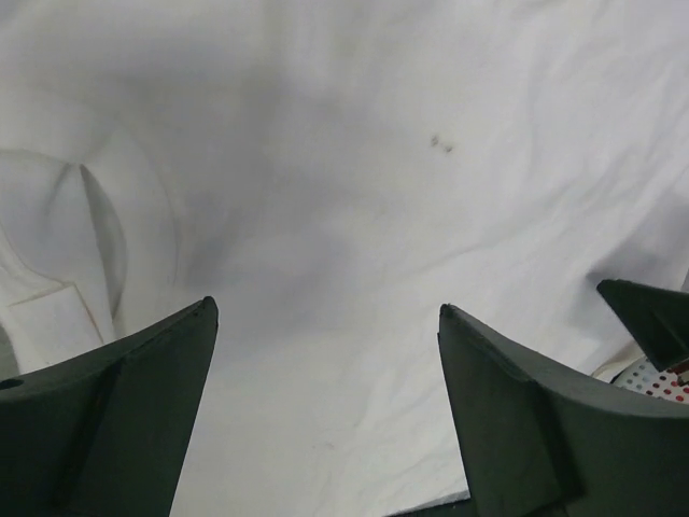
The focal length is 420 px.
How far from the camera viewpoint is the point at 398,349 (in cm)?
30.0

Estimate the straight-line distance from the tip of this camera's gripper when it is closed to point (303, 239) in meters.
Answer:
0.083

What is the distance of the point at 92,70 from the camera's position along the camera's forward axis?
153 mm

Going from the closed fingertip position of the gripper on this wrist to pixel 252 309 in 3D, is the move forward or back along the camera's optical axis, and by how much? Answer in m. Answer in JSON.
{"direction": "forward", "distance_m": 0.080}

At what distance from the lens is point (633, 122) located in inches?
12.49

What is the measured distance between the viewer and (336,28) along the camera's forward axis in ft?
0.613

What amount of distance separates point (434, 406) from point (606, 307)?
219mm

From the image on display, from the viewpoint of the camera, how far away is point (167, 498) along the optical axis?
0.362ft

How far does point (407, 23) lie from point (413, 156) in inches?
2.62

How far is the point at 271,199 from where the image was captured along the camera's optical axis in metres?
0.207

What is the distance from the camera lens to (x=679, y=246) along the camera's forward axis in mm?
446

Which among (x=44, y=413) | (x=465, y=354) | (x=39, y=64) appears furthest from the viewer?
(x=39, y=64)

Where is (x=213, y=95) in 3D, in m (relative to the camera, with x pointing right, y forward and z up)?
(-0.054, 0.175, 0.069)

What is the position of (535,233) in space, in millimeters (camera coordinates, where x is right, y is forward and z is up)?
(146, 317, 21)

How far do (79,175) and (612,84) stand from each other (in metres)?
0.327

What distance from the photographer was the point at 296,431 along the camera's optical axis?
0.287 m

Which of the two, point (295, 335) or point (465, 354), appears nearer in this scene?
point (465, 354)

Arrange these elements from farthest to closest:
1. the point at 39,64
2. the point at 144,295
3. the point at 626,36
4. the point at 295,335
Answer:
the point at 626,36, the point at 295,335, the point at 144,295, the point at 39,64

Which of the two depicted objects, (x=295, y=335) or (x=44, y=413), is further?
(x=295, y=335)

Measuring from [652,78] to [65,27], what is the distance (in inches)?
14.37

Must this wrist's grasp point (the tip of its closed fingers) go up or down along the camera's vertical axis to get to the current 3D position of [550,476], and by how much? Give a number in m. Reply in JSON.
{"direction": "down", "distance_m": 0.018}

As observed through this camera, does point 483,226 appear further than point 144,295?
Yes

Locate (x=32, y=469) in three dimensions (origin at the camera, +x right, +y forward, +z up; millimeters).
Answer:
(-47, 64, -32)

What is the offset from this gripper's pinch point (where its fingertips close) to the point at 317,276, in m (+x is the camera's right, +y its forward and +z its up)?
(-0.009, 0.090, 0.009)

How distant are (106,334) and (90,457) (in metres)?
0.137

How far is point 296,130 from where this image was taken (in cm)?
19.8

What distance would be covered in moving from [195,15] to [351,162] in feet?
0.311
